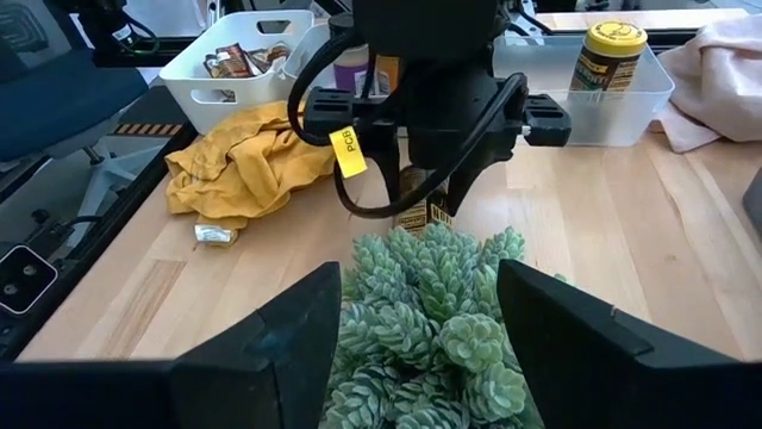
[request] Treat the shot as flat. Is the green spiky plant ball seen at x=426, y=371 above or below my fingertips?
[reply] below
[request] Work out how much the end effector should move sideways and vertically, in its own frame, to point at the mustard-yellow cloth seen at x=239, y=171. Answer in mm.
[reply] left by 138 mm and down by 33 mm
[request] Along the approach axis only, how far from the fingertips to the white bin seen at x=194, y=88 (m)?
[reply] 0.363 m
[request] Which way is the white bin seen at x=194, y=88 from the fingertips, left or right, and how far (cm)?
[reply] left by 22.0 cm
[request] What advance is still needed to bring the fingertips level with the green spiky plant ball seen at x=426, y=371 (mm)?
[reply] 19 mm
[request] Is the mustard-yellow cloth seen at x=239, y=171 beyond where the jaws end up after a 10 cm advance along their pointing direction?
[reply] yes
